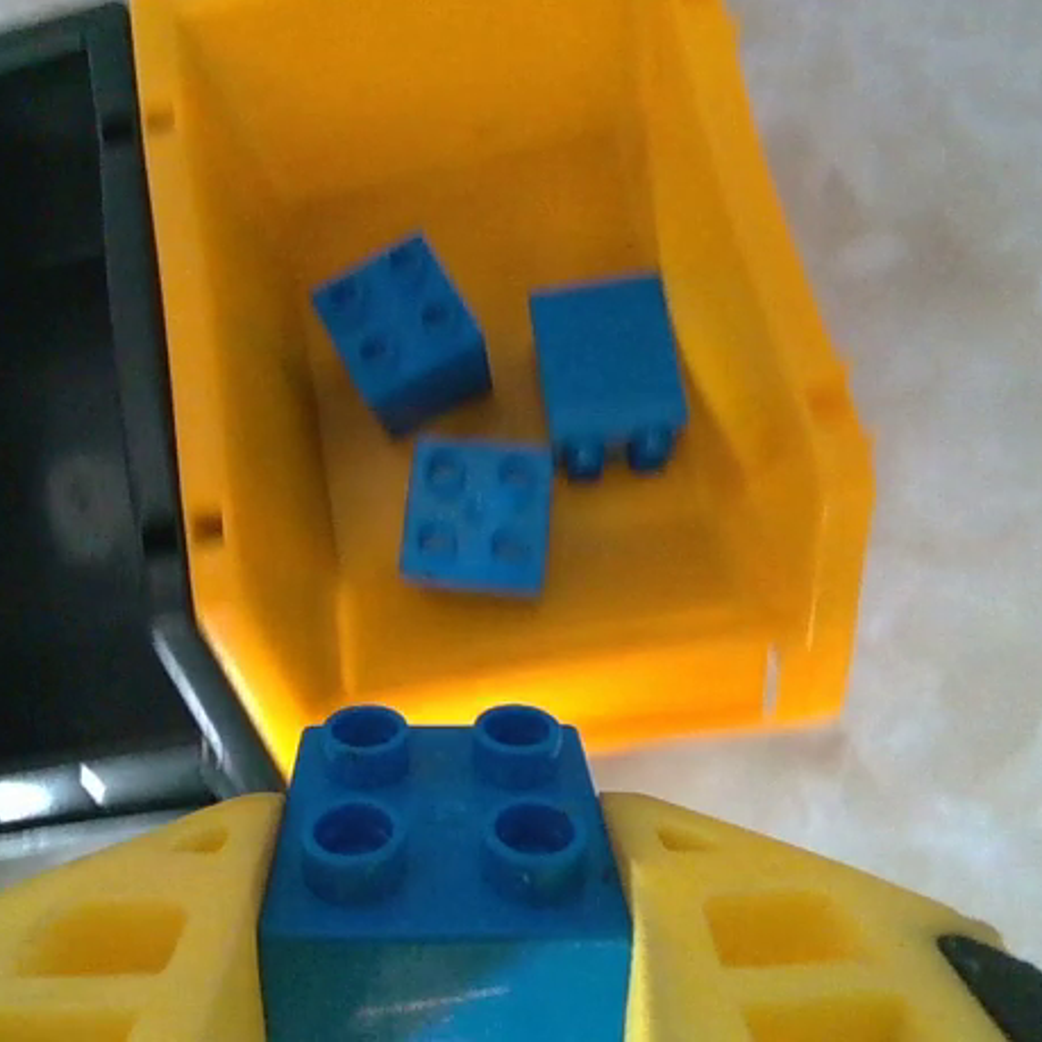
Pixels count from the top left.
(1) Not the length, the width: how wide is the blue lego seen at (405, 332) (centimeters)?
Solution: 3.1 centimeters
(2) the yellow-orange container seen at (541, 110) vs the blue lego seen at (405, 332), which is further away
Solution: The yellow-orange container
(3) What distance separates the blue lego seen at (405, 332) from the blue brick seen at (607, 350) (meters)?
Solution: 0.047 meters
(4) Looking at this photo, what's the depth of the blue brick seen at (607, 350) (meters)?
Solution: 0.208 meters
